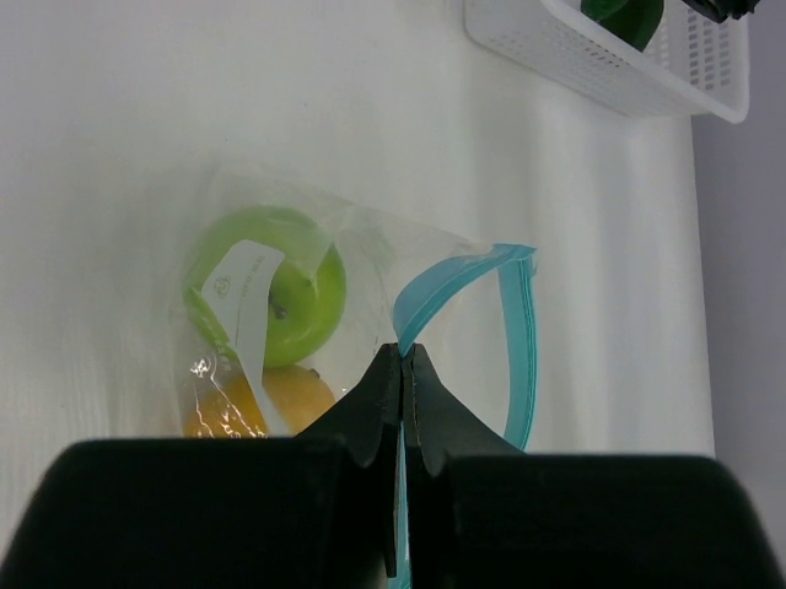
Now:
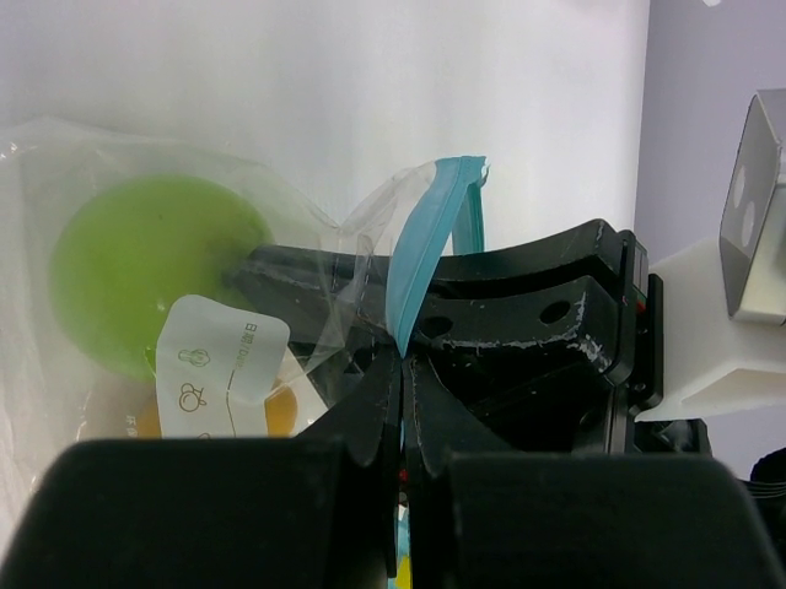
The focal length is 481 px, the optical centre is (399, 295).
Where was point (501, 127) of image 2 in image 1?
[565, 227]
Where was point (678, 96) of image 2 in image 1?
[730, 195]
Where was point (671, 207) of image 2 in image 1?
[740, 294]
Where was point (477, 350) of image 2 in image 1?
moved
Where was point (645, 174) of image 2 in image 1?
[710, 265]
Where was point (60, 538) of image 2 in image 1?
on the gripper
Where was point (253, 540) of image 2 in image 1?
on the gripper
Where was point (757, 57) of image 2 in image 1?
out of view
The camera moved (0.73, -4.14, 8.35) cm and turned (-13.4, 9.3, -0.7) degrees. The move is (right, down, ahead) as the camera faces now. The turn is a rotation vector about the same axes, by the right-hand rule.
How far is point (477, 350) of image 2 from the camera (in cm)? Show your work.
Match in image 1: it moved, so can't triangulate
Depth by eye: about 11.9 cm
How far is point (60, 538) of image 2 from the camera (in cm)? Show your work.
Match in image 1: it moves with the camera, so can't triangulate
Depth by eye: about 3.1 cm
